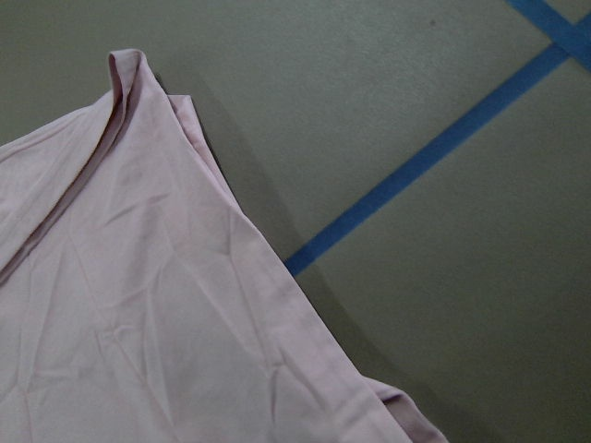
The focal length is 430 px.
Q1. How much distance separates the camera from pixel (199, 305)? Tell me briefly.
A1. Roughly 0.232 metres.

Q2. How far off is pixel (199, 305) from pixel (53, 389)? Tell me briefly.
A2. My estimate is 0.121 metres.

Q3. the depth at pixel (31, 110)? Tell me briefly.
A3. It's 0.313 metres away.

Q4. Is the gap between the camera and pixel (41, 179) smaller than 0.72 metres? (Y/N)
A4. Y

